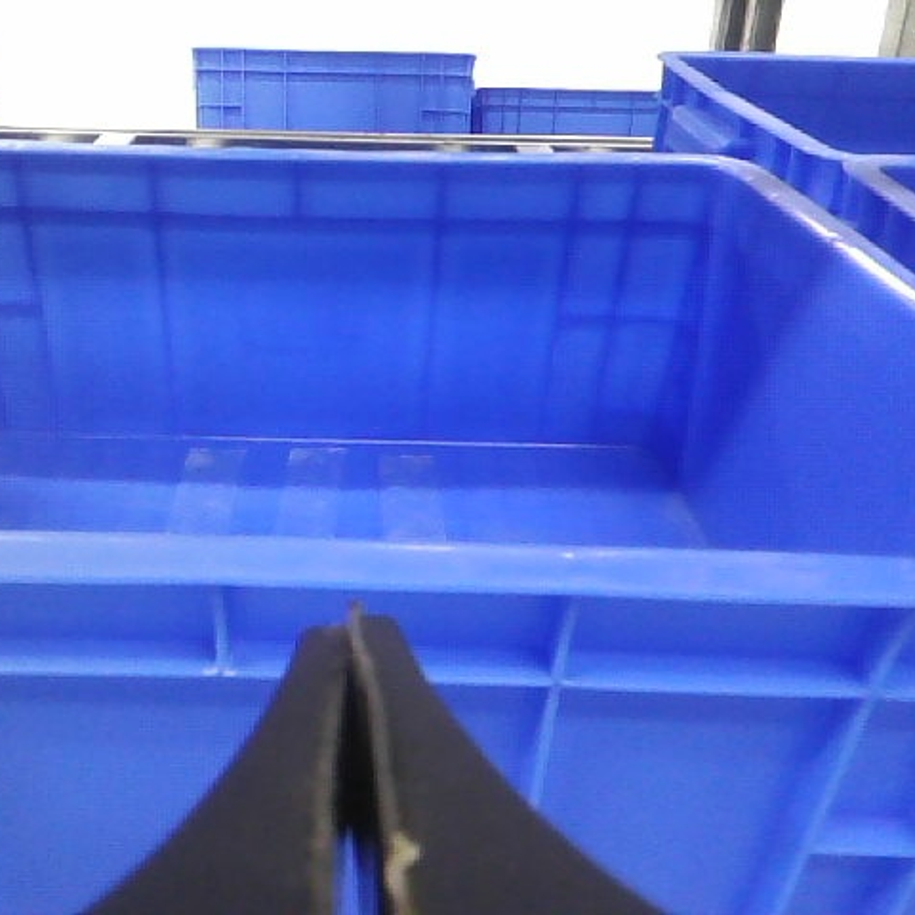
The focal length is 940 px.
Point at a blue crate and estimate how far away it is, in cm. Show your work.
Pixel: (250, 90)
Opposite edges: (196, 87), (470, 94)
Apparent span = √((470 - 196)² + (94 - 87)²) = 274 px
Actual span ≈ 42.1 cm
Distance = focal length · actual span / apparent span = 940 · 42.1 / 274 = 144.4 cm
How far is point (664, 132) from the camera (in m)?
0.708
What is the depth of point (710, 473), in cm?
45.0
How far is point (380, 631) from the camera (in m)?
0.109
